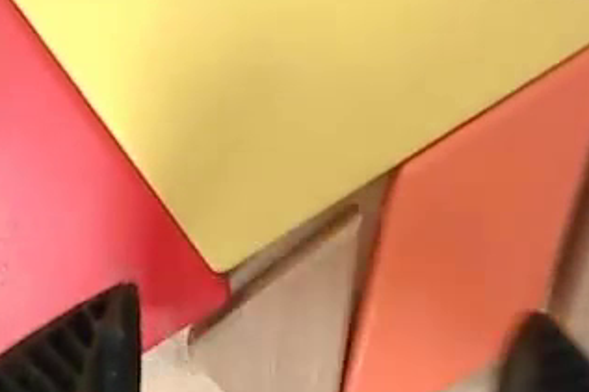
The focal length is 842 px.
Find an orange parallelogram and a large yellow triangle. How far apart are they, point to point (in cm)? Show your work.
Orange parallelogram: at (466, 258), depth ~ 12.5 cm
Large yellow triangle: at (263, 91), depth ~ 12.1 cm
Offset across the image ~ 3.9 cm
Depth offset = 12.5 - 12.1 = 0.4 cm
Distance = sqrt(offset across the image**2 + depth offset**2) = sqrt(3.9**2 + 0.4**2) = 3.9 cm
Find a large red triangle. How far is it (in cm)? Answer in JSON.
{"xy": [23, 203], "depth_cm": 12.9}
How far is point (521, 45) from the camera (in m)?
0.116
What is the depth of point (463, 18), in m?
0.115
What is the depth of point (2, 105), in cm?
12.5
